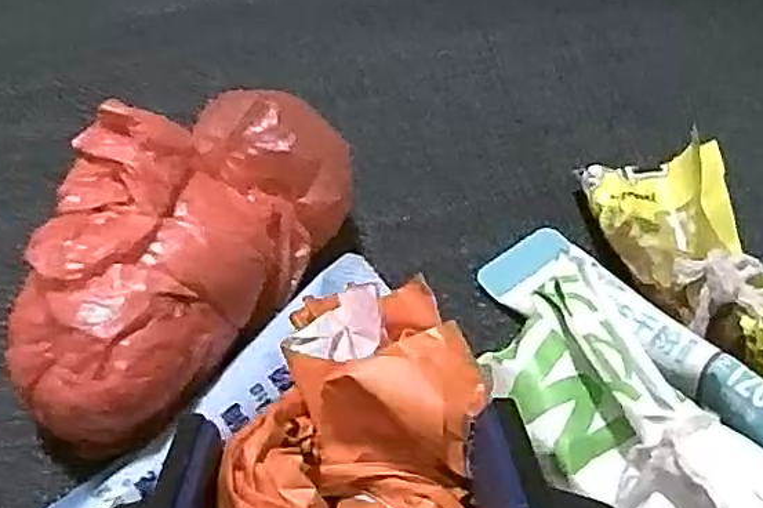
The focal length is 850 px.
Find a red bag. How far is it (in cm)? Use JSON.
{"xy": [175, 242], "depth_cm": 14.4}
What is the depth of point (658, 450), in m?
0.12
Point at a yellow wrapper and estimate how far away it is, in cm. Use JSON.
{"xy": [665, 217], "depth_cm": 17.8}
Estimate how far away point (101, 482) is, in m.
0.14
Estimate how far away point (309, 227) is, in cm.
16.2
